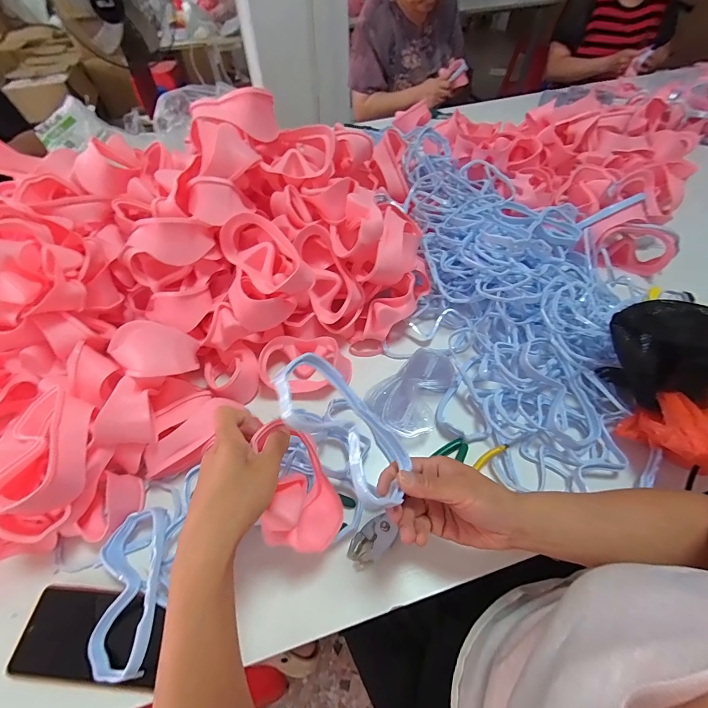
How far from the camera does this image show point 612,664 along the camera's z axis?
21.1 centimetres

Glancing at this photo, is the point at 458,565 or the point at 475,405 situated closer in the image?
the point at 458,565

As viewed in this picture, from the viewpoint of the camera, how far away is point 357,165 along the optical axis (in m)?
0.67

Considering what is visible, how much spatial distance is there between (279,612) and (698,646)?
1.118 ft

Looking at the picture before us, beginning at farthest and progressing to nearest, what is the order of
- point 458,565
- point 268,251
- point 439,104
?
point 439,104 → point 268,251 → point 458,565

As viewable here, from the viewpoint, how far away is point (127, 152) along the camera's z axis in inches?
21.32

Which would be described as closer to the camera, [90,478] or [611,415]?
[90,478]

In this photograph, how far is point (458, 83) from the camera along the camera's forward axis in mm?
1238

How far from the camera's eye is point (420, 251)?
60.7 centimetres

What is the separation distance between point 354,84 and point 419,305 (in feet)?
3.93

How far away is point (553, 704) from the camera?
0.22 metres

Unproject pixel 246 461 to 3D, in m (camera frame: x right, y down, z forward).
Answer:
(-0.086, 0.086, 0.275)

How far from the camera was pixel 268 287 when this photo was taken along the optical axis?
494 millimetres

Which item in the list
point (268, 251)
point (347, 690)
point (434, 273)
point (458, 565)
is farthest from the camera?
point (347, 690)

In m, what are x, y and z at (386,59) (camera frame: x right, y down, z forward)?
(0.115, -1.056, 1.284)

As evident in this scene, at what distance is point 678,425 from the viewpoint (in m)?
0.41

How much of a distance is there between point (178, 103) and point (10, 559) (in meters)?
0.91

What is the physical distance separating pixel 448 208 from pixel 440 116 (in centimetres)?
67.6

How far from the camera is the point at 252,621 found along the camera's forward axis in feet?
1.17

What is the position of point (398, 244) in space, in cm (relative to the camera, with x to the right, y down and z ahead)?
(6.6, -16.4, 53.0)

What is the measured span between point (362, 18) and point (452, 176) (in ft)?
3.13

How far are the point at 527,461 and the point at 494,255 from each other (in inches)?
12.18

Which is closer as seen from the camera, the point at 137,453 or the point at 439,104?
the point at 137,453
